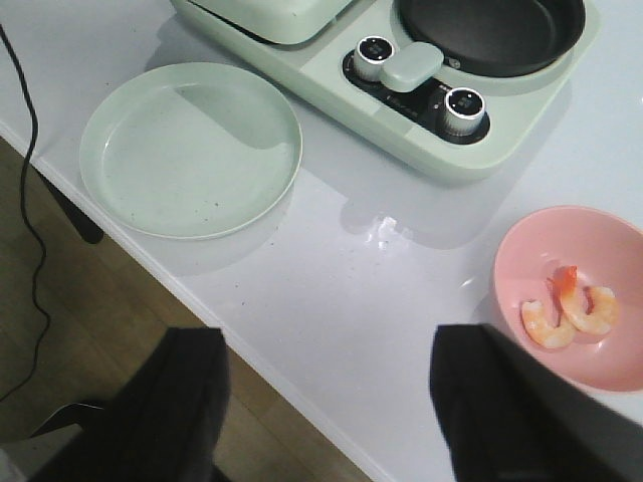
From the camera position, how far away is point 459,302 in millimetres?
391

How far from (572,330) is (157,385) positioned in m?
0.355

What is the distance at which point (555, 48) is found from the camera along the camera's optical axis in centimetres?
42.6

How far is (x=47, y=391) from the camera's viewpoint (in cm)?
108.9

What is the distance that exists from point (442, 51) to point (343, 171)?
128 millimetres

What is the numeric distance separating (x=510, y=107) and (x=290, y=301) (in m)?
0.237

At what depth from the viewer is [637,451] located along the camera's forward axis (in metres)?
0.068

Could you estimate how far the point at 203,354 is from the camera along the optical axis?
100 mm

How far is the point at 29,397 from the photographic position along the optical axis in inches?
42.57

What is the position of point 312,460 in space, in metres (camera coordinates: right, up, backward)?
(-0.012, -0.484, -1.043)

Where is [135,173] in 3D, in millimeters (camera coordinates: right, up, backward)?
(-156, 48, -424)

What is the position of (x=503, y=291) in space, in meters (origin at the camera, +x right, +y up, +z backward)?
(0.141, -0.047, -0.378)

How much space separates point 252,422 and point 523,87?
90.1 cm

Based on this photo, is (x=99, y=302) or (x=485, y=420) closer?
(x=485, y=420)

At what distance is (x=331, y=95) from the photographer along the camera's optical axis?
0.409 metres

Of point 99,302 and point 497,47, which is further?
point 99,302

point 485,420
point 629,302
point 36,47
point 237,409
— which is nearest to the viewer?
point 485,420

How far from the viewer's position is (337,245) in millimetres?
406

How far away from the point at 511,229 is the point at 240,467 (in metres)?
0.891

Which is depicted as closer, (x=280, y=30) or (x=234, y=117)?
(x=280, y=30)

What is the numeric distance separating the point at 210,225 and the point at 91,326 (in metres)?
0.902

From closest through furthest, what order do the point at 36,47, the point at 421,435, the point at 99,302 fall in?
the point at 421,435
the point at 36,47
the point at 99,302

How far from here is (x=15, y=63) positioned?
48.1 centimetres
